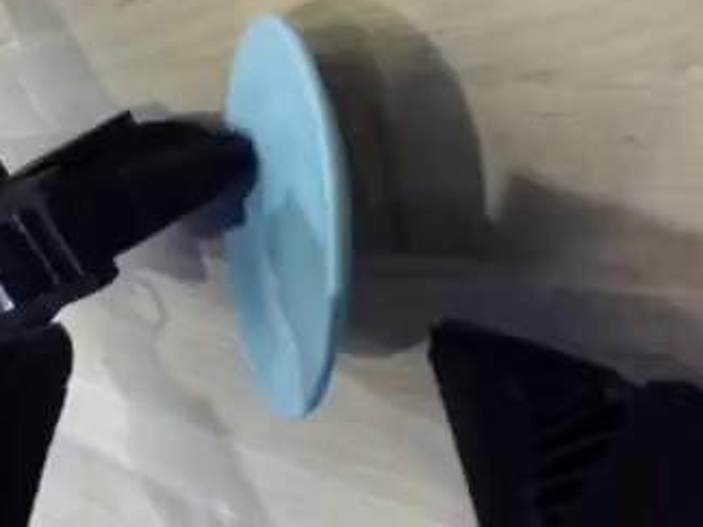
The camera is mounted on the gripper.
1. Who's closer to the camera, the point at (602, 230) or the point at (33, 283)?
point at (602, 230)
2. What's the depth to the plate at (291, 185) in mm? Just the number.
221
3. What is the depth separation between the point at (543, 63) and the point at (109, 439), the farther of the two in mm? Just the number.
241
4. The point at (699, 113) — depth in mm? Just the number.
173
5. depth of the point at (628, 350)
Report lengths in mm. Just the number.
201
